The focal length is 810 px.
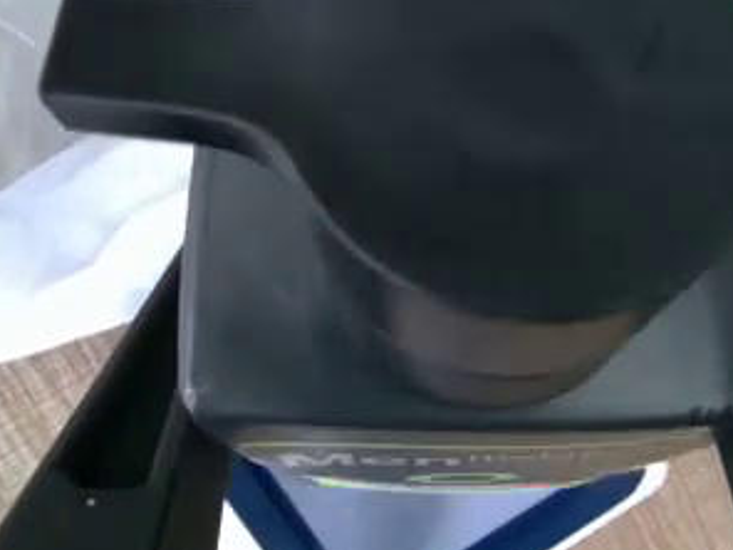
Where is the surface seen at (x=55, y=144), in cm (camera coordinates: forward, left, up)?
(22.0, 8.4, 3.5)

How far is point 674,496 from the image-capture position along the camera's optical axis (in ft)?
0.902

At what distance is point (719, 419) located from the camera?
0.080 m

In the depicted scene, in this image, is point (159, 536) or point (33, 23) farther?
point (33, 23)

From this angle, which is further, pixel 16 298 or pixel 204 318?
pixel 16 298

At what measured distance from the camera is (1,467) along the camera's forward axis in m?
0.227

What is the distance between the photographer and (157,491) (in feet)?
0.261

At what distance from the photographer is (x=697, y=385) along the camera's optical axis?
0.079 metres

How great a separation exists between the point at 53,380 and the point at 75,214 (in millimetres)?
57

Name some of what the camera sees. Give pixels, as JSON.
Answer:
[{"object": "dark container", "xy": [442, 82]}]

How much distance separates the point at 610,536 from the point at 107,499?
22.9 cm

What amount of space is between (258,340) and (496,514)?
132mm

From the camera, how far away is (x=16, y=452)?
0.747 ft

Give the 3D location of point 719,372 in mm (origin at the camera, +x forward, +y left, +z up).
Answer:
(80, -35, -10)

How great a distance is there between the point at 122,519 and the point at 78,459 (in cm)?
1.0

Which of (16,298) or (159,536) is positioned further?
(16,298)

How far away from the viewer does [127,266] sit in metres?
0.194

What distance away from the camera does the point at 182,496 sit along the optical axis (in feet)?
0.271
